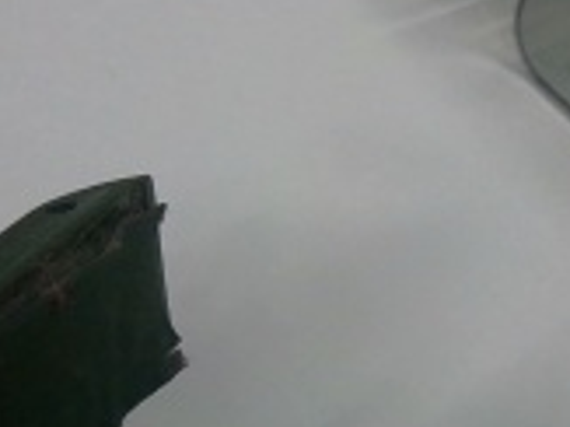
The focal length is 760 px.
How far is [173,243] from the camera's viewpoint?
0.506 feet

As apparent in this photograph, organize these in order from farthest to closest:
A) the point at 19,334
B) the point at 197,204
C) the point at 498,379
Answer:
the point at 197,204 → the point at 498,379 → the point at 19,334

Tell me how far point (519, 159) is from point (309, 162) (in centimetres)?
5.0

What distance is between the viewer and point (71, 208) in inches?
3.35

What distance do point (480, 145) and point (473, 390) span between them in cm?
6.2

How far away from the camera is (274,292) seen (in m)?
0.149

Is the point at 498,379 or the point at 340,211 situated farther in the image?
the point at 340,211

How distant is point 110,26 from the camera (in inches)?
7.42

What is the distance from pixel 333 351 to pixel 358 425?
14 millimetres

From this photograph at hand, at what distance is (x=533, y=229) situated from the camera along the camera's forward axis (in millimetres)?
161

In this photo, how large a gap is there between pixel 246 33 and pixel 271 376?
0.090 meters

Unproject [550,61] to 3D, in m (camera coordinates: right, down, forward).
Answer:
(0.066, -0.038, 0.181)

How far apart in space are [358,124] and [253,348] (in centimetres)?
6.0

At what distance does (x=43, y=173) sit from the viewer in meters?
0.162

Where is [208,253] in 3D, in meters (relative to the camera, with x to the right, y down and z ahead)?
(-0.014, 0.008, 0.153)

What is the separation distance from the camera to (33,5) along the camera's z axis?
0.191m

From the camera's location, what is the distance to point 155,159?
16.6cm

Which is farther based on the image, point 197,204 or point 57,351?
point 197,204

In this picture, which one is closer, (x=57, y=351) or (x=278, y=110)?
(x=57, y=351)

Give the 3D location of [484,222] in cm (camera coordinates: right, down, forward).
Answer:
(4.3, 0.2, 16.1)

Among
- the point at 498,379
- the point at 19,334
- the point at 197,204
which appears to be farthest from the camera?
the point at 197,204

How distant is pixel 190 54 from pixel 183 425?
0.089 metres

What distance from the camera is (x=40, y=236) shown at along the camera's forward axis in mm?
79
